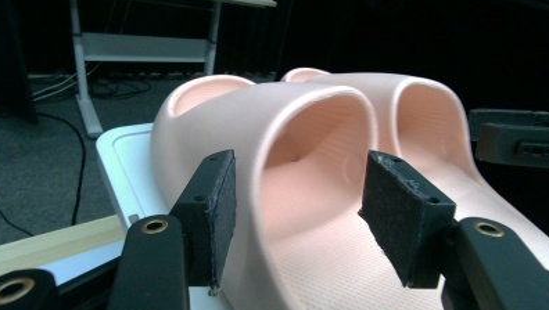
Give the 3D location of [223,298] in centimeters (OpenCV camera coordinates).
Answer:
(-2.2, 6.3, 13.1)

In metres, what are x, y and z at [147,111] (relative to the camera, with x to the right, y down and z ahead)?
(-0.762, -0.262, 1.803)

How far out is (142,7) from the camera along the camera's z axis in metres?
1.772

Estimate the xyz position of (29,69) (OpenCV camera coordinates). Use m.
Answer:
(-1.420, -0.495, 1.730)

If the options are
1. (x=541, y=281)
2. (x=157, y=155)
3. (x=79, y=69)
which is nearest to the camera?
(x=541, y=281)

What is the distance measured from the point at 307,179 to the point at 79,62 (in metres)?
1.780

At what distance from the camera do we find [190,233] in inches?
2.79

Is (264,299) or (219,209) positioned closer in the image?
(219,209)

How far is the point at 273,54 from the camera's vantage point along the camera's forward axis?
8.684 ft

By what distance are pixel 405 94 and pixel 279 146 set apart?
0.094 metres

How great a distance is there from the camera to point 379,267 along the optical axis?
12.8 centimetres

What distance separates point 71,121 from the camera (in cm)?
156.7

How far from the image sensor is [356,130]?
164mm

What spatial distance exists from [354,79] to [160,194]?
0.145 metres

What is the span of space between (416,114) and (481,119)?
0.148 feet

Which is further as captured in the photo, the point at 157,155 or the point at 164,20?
the point at 164,20

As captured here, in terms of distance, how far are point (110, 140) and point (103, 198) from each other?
120.1cm

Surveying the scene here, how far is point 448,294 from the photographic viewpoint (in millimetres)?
68

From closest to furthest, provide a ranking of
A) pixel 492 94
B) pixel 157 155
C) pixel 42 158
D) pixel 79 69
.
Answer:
1. pixel 157 155
2. pixel 492 94
3. pixel 42 158
4. pixel 79 69

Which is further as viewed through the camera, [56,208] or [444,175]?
[56,208]

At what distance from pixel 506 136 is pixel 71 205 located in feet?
4.486

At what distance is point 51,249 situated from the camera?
0.322m

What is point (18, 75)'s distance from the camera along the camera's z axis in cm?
115.8
